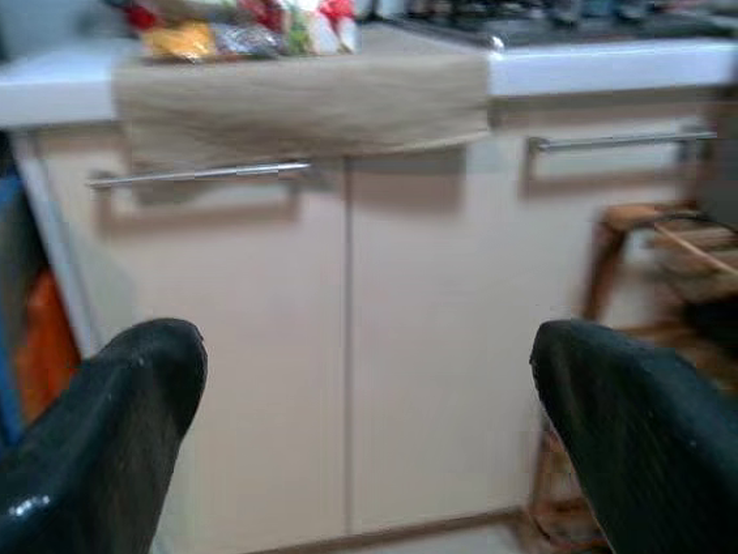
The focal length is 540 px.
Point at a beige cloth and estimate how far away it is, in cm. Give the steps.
Pixel: (412, 94)
Opposite edges: (120, 113), (488, 79)
Apparent size = √((488 − 120)² + (113 − 79)²) = 370 px
Physical size ≈ 33.9 cm
Distance = focal length × physical size / apparent size = 540 × 33.9 / 370 = 49.5 cm
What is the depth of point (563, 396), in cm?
9.2
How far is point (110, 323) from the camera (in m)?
0.583
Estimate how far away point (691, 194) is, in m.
0.566
